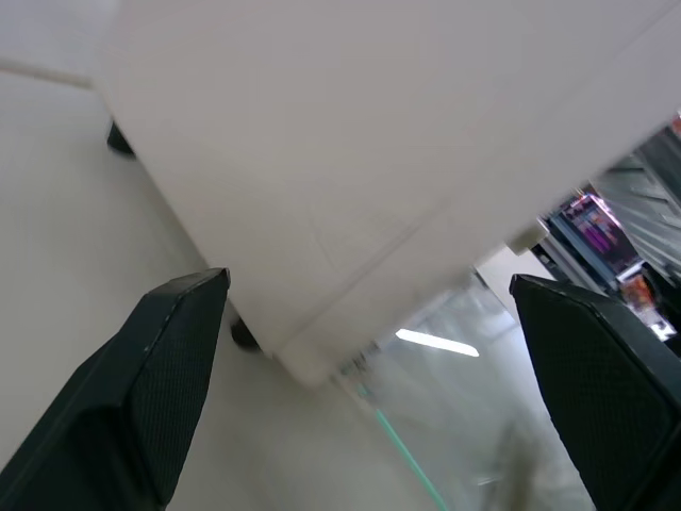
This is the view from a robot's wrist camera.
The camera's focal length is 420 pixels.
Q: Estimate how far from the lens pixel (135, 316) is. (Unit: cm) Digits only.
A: 7.0
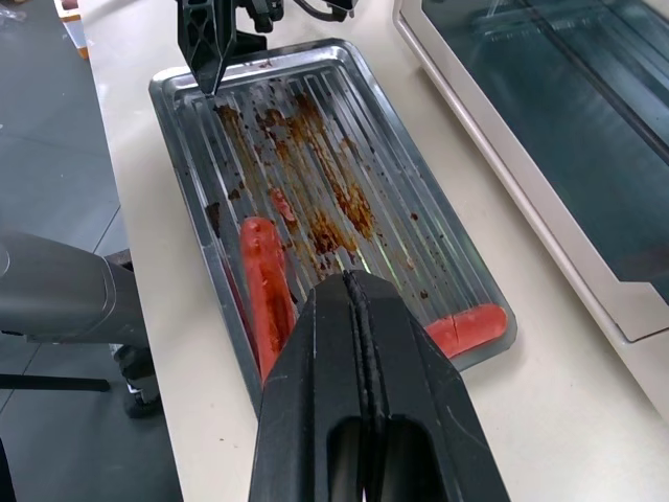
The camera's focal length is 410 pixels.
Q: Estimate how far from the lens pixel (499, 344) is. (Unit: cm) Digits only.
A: 23.7
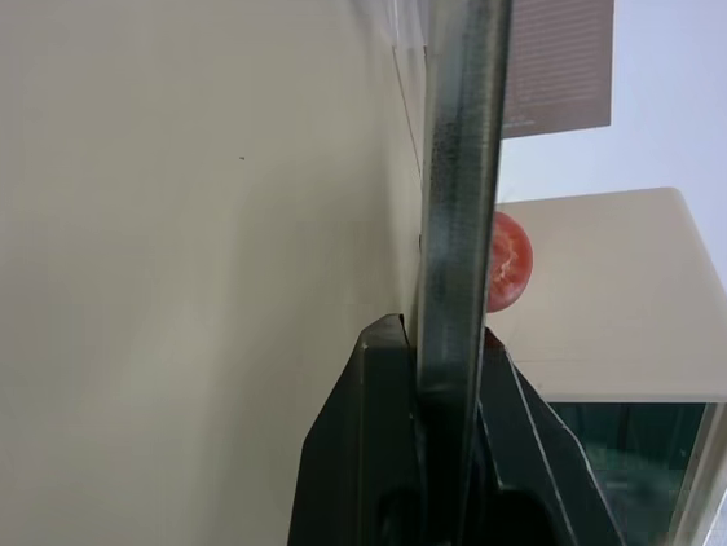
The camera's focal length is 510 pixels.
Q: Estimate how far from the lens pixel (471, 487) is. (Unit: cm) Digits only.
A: 6.1
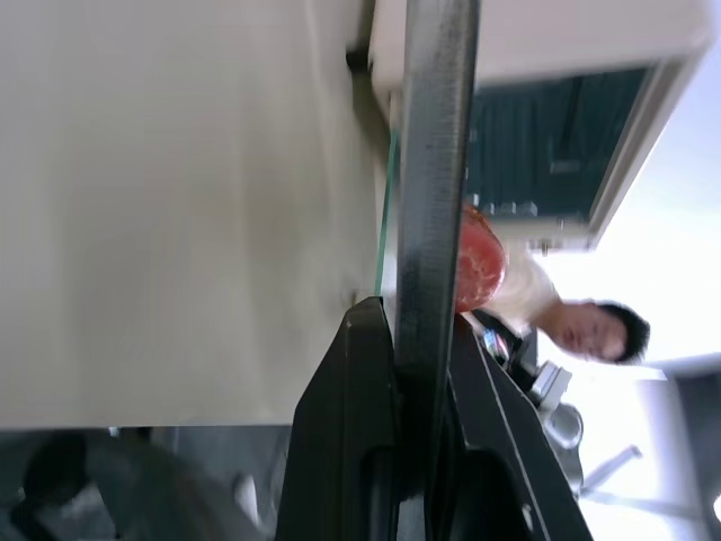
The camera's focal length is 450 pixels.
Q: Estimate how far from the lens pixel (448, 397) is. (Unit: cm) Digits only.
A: 6.4
